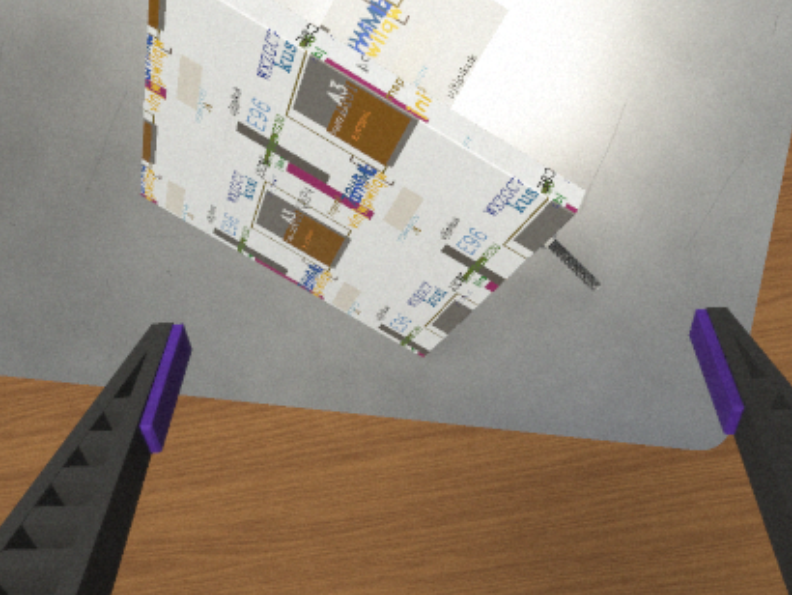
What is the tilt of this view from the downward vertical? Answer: 22°
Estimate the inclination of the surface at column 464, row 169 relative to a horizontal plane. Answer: 41°
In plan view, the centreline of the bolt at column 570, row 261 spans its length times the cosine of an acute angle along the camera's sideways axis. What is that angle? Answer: 43°
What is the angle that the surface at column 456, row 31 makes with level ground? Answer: 0°
